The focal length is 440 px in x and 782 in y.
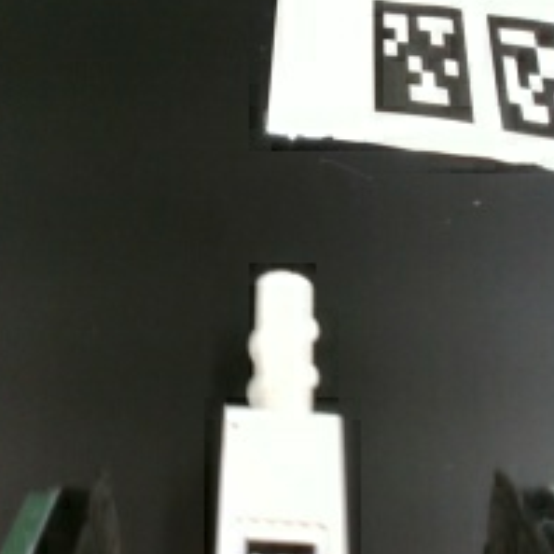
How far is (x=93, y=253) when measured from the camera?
0.192m

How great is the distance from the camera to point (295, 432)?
5.23 inches

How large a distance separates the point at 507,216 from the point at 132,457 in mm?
169

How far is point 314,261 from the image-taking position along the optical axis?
0.191 metres

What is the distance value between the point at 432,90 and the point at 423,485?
115mm

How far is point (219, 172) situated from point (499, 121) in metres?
0.136

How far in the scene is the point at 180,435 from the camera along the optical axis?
0.168 metres

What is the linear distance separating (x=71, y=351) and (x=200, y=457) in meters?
0.059

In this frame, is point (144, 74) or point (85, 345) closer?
point (85, 345)

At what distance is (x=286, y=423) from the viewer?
0.134 metres

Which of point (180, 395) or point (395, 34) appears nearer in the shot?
point (180, 395)

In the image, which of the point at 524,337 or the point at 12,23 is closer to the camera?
the point at 524,337

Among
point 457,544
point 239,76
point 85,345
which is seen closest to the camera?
point 457,544

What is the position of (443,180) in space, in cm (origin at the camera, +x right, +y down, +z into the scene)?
(7.7, -2.5, 20.5)

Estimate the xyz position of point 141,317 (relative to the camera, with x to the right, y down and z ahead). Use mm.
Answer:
(-56, 9, 183)

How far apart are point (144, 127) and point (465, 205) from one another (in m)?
0.152

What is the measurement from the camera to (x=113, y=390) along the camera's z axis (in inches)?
6.82

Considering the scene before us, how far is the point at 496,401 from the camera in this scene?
172 millimetres

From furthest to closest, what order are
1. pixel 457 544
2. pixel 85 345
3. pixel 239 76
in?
pixel 239 76 → pixel 85 345 → pixel 457 544

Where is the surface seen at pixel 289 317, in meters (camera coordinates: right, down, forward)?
(0.004, 0.008, 0.148)

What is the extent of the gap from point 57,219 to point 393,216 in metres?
0.150

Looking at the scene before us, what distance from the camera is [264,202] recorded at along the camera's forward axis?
20.1 cm

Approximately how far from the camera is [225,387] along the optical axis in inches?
6.83
